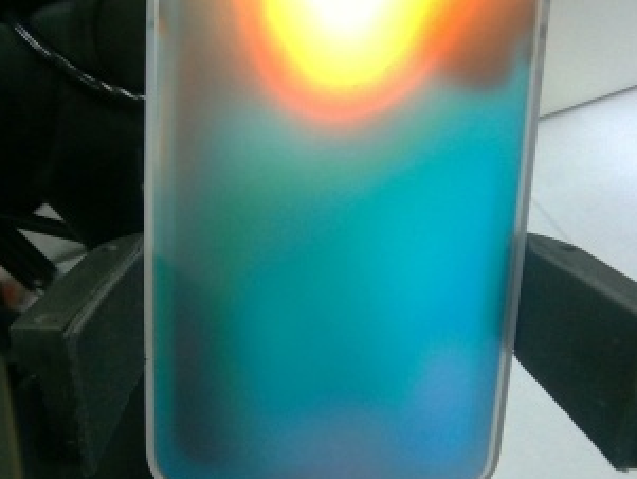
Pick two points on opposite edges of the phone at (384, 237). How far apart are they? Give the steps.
Physical span ≈ 6.6 cm
Endpoints: (147, 237), (523, 237)
Apparent span = 523 − 147 = 376 px
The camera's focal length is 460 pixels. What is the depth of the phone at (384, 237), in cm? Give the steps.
Distance = focal length × physical span / apparent span = 460 × 6.6 / 376 = 8.1 cm
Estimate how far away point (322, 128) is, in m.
0.074
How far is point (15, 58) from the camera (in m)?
0.295
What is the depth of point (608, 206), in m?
0.273
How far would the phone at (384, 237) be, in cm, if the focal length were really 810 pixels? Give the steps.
Distance = focal length × physical span / apparent span = 810 × 6.6 / 376 = 14.2 cm
